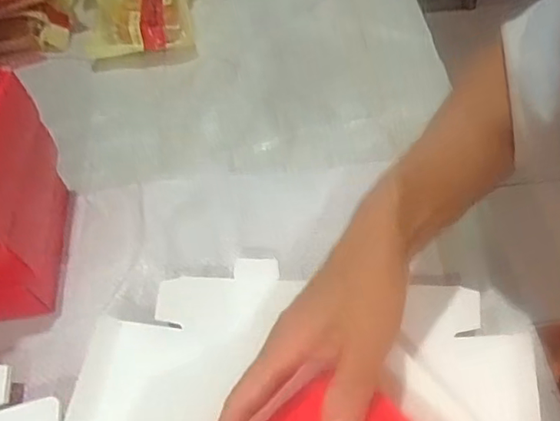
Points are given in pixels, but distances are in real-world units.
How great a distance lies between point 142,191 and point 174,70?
0.628 feet

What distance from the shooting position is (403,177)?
0.285 m

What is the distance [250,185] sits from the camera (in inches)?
19.91

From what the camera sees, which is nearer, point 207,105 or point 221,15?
point 207,105

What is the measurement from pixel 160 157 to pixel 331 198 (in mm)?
163

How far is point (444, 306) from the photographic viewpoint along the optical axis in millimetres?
362

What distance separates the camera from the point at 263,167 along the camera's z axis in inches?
20.68

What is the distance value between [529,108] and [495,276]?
213mm

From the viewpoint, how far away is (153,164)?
0.536m

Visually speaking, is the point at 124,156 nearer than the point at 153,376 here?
No

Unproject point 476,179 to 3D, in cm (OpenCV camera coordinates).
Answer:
(12.0, -2.0, 31.9)

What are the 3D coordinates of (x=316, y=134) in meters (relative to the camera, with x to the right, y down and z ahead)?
(0.040, -0.072, 0.550)

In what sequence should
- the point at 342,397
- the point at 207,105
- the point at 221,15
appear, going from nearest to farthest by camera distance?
the point at 342,397 → the point at 207,105 → the point at 221,15

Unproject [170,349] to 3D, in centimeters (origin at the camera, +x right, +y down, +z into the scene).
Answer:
(-7.4, 9.9, 38.8)

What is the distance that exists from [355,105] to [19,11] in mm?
361

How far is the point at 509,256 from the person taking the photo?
46.7cm

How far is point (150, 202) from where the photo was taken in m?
0.502

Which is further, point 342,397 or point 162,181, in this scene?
point 162,181

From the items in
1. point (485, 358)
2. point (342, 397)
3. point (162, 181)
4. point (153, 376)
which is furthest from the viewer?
point (162, 181)

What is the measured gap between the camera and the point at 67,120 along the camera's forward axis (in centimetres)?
61.3

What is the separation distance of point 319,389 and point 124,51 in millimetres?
510

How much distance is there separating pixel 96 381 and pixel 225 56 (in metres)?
0.401

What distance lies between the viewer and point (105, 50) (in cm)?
65.7
